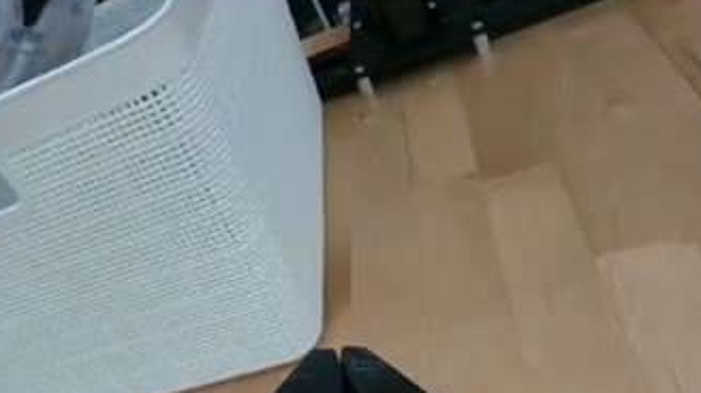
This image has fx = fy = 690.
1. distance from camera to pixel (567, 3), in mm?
Approximately 629 millimeters
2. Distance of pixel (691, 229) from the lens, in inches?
Approximately 15.3 inches
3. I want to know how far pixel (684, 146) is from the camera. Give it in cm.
Approximately 44.4 centimeters
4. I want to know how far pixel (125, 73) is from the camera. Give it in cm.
Approximately 28.4 centimeters
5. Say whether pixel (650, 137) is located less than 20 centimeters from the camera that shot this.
Nope
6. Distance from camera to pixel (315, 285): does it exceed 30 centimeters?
Yep
